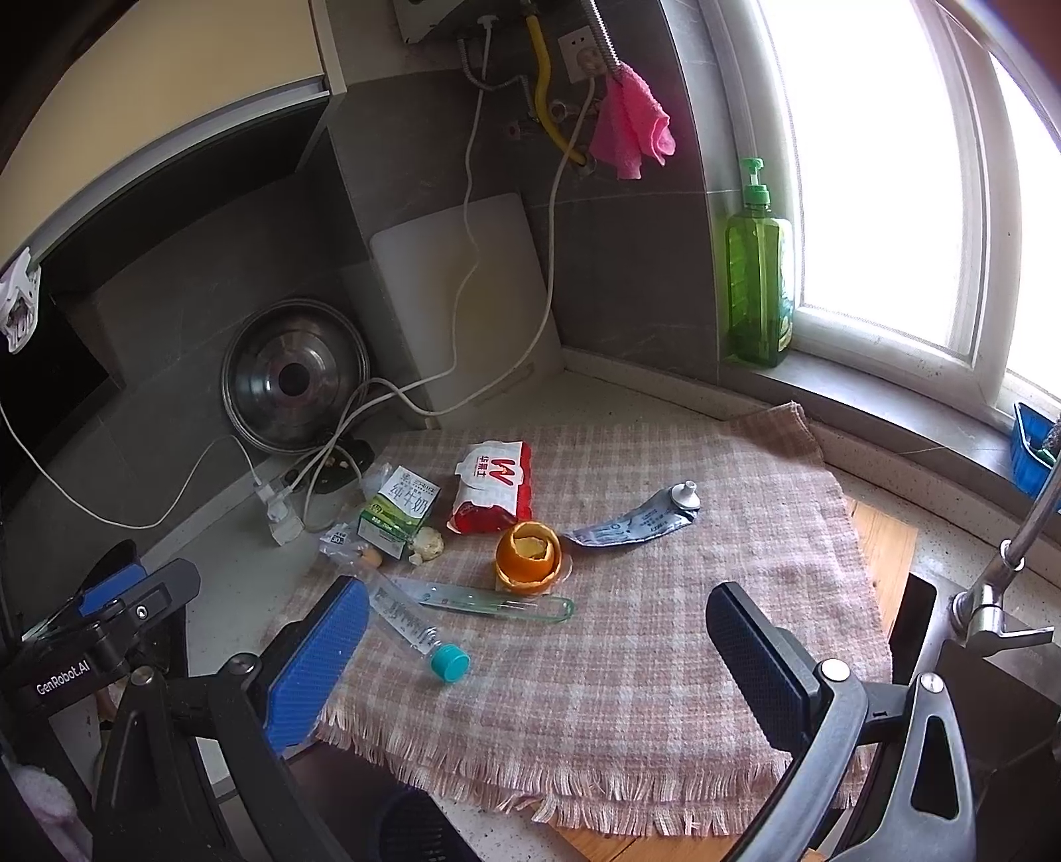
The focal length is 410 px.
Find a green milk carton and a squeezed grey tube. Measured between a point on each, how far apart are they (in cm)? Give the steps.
Green milk carton: at (398, 510), depth ≈ 46.4 cm
Squeezed grey tube: at (635, 520), depth ≈ 44.0 cm
Difference across the image ≈ 27.3 cm
Depth difference = 46.4 − 44.0 = 2.4 cm
Total distance = √(difference across the image² + depth difference²) = √(27.3² + 2.4²) = 27.4 cm
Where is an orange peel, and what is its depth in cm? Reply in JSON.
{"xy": [528, 547], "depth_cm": 40.0}
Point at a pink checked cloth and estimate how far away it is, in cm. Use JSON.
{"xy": [697, 596], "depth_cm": 33.6}
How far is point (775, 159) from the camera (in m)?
0.364
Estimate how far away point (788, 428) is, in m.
0.449
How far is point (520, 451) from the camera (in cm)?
52.8
